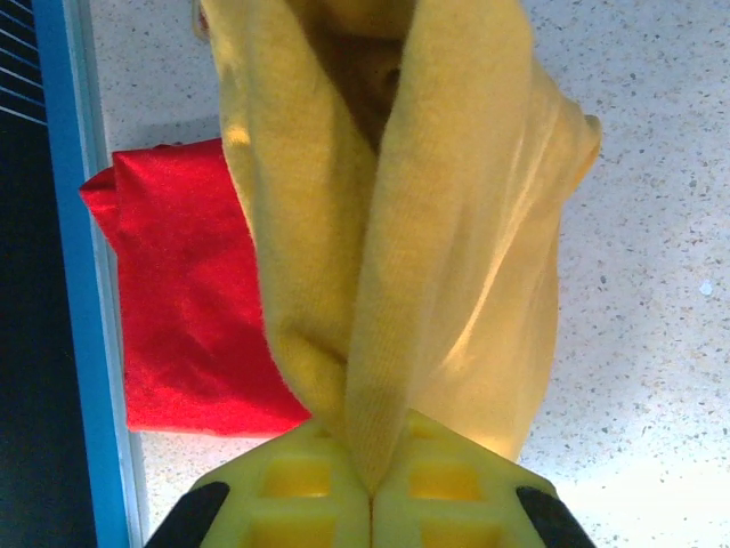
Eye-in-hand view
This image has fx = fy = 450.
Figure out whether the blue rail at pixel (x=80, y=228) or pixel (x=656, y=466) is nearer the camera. Pixel (x=656, y=466) is closer to the camera.
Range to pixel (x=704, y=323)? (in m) About 0.294 m from the camera.
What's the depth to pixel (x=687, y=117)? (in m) Depth: 0.296 m.
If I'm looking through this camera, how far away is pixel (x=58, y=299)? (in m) Looks like 0.409 m.
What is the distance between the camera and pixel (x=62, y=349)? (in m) The camera is 0.405 m from pixel (x=62, y=349).
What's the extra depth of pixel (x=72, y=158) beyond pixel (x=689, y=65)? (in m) I'd say 0.124 m.
